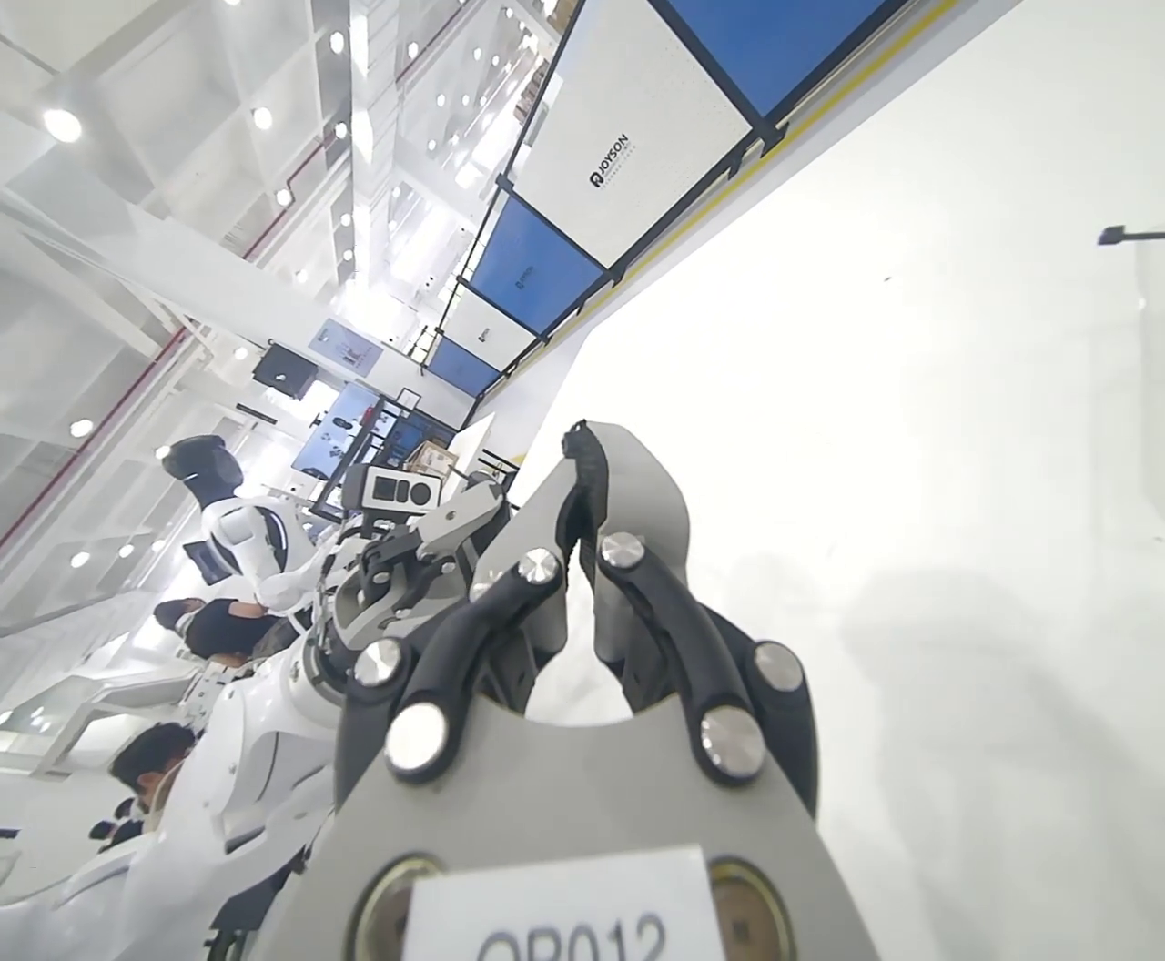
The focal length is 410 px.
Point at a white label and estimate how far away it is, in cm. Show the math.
Location: (644, 905)
Edges: (410, 903), (713, 903)
Size in the image = 713 - 410 = 303 px
Physical size: about 3.3 cm
Depth = focal length * physical size / size in the image = 410 * 3.3 / 303 = 4.5 cm
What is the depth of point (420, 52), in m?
4.681
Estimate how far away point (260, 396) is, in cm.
499.1
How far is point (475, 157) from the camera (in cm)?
517.3
